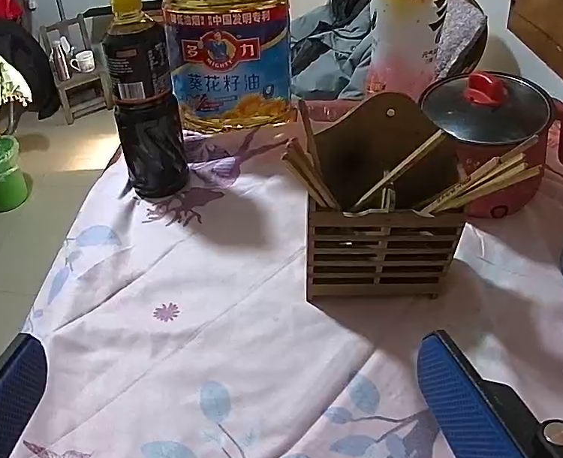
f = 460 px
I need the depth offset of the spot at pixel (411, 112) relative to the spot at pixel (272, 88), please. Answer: My estimate is -0.204 m.
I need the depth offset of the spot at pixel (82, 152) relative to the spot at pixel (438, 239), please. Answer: My estimate is 1.605 m.
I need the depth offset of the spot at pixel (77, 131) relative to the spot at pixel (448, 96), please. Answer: My estimate is 1.628 m.
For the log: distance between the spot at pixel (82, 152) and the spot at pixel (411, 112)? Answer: Roughly 1.949 m in a straight line.
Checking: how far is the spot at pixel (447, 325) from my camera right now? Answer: Around 0.442 m.
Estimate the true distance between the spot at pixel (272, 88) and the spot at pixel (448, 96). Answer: Approximately 0.231 m.
